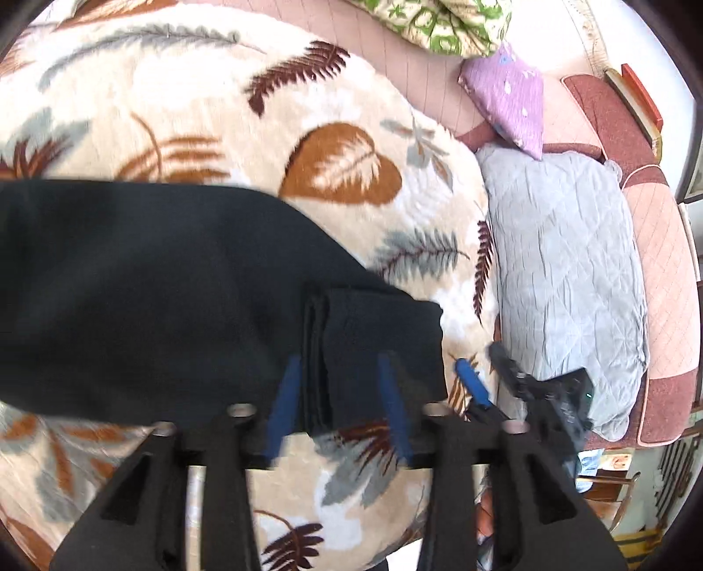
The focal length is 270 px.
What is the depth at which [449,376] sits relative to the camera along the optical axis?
0.294 meters

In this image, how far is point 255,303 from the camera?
16.1cm

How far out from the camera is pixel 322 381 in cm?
18.1

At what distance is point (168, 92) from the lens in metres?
0.146

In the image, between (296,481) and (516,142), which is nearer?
(296,481)

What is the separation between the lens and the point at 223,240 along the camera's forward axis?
148 millimetres

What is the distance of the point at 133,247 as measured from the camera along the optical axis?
0.116 metres

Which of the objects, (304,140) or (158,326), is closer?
(158,326)

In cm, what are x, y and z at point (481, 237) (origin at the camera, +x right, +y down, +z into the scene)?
(24.6, -8.6, 41.3)

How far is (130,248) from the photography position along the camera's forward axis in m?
0.114

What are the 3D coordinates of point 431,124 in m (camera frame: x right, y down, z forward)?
(0.168, -0.294, 0.403)

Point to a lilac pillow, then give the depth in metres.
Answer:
(510, 88), 0.319 metres

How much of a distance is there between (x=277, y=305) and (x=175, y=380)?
0.265ft

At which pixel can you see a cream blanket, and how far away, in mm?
[220,110], 174 mm

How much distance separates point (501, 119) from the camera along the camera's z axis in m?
0.353

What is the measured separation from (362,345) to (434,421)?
0.123m

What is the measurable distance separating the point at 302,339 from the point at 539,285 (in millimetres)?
403

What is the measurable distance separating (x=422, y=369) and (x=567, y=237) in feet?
1.308

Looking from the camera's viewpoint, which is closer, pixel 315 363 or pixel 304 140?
pixel 315 363
